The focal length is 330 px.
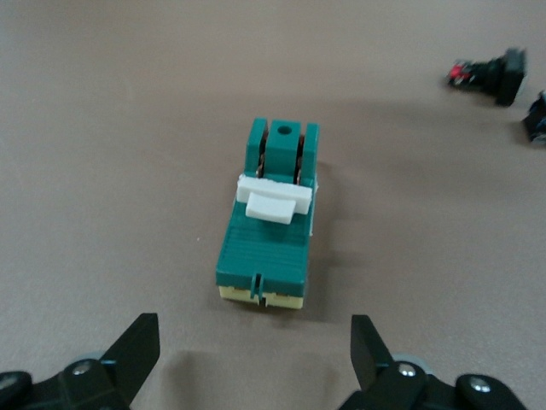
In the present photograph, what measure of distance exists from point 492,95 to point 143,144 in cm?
32.6

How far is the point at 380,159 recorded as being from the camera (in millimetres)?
255

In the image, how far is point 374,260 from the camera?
0.195 meters

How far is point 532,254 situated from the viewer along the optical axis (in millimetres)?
199

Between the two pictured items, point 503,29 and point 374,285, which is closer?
point 374,285

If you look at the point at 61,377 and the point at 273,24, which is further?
the point at 273,24

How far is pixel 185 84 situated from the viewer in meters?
0.321

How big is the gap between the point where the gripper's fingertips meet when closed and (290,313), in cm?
2.1

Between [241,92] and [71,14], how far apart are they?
0.301m

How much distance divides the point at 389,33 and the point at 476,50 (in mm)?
102

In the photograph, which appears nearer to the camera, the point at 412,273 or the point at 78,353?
the point at 78,353

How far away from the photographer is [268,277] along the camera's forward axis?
0.505 ft

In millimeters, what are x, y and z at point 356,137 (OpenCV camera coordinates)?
(66, -58, 272)

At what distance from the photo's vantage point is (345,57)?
0.363m

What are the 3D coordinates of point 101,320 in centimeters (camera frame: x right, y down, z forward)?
(-8.9, 5.7, 16.8)

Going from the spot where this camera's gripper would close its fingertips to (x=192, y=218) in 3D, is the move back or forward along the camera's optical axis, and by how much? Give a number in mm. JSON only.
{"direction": "forward", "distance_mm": 49}

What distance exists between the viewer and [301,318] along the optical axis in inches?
6.74

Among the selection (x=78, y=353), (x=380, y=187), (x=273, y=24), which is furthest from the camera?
(x=273, y=24)

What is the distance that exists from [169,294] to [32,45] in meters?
0.368

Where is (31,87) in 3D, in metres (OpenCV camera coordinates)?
(-0.233, -0.116, 0.313)

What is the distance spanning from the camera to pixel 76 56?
1.164 feet

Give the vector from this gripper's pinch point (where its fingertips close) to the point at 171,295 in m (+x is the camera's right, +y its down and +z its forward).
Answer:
(-0.046, -0.016, 0.014)

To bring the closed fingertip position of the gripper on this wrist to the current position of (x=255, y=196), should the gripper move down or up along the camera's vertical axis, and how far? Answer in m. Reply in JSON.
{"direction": "up", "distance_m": 0.069}

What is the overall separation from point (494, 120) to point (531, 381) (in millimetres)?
224

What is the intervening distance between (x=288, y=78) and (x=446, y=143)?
16.1 cm

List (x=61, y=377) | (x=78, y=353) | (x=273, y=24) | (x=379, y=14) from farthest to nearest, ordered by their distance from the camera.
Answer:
(x=379, y=14), (x=273, y=24), (x=78, y=353), (x=61, y=377)

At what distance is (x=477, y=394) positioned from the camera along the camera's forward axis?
0.092 meters
